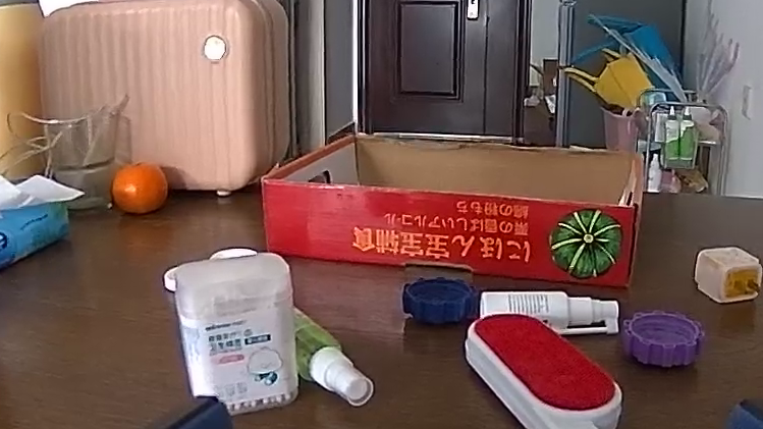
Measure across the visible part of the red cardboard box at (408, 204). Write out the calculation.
Real size ≈ 32.0 cm
Edge pixels: (263, 193), (637, 222)
Apparent size = √((637 − 263)² + (222 − 193)²) = 375 px
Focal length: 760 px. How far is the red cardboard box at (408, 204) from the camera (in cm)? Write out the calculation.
Distance from the camera = focal length × real size ÷ apparent size = 760 × 32.0 ÷ 375 = 64.9 cm
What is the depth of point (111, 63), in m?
0.799
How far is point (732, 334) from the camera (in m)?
0.526
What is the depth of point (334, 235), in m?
0.649
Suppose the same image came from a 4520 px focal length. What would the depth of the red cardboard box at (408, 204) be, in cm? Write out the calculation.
Distance from the camera = focal length × real size ÷ apparent size = 4520 × 32.0 ÷ 375 = 385.7 cm
